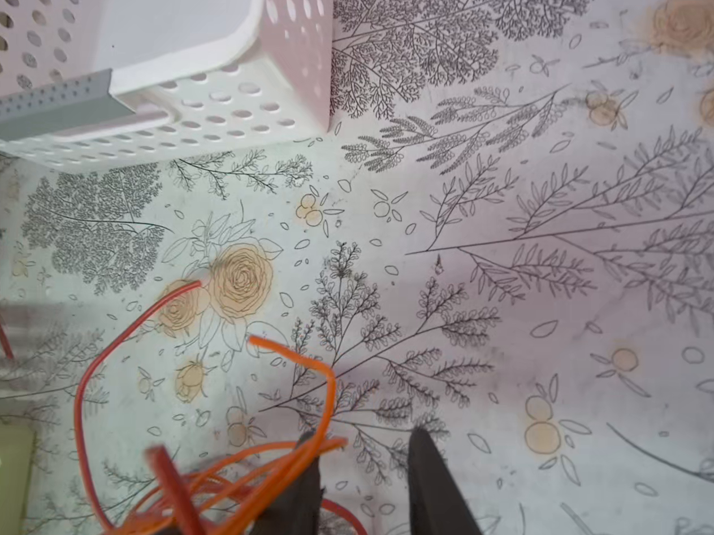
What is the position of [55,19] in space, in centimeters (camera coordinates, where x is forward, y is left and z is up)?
(24.5, 20.0, 15.5)

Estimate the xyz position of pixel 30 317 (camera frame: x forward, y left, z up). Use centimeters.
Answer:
(25.3, 21.1, -2.9)

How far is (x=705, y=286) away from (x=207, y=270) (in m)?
0.23

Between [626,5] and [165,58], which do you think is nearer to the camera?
[165,58]

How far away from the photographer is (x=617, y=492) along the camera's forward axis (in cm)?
14.2

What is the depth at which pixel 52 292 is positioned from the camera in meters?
0.25

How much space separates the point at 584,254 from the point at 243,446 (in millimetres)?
175

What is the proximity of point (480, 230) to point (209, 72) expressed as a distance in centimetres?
12.8

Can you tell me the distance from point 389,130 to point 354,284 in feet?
0.25

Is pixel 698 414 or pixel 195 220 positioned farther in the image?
pixel 195 220

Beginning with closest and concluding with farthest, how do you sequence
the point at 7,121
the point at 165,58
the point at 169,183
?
1. the point at 165,58
2. the point at 7,121
3. the point at 169,183

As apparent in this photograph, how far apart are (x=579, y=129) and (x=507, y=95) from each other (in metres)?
0.04

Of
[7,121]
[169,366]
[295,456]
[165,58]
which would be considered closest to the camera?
[295,456]

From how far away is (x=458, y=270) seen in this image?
171mm

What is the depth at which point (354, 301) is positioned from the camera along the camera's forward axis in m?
0.18

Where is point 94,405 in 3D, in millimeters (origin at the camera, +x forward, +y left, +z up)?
(225, 149, -72)

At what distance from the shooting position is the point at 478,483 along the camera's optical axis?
0.515ft

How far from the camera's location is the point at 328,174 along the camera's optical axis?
0.656 ft

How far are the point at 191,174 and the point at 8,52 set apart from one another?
0.422 feet

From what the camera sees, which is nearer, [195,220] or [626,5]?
[626,5]

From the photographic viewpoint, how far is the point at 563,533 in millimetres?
146

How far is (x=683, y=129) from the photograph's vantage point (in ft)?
0.49

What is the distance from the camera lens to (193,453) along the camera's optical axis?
0.658 ft
